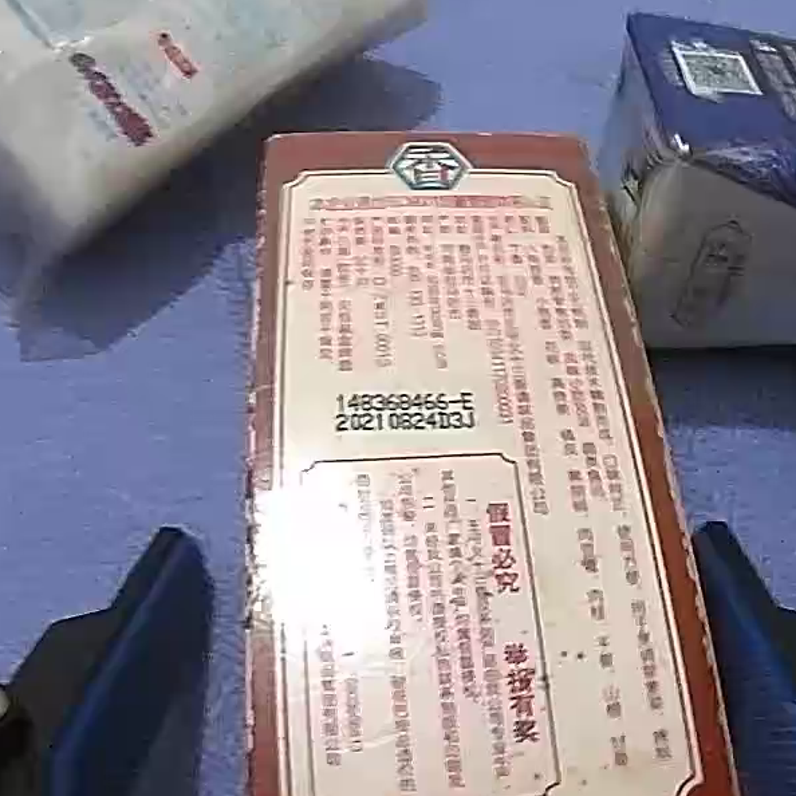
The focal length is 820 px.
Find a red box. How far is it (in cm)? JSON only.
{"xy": [472, 500], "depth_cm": 10.6}
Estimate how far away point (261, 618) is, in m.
0.095
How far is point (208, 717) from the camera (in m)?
0.111
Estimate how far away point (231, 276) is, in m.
0.157
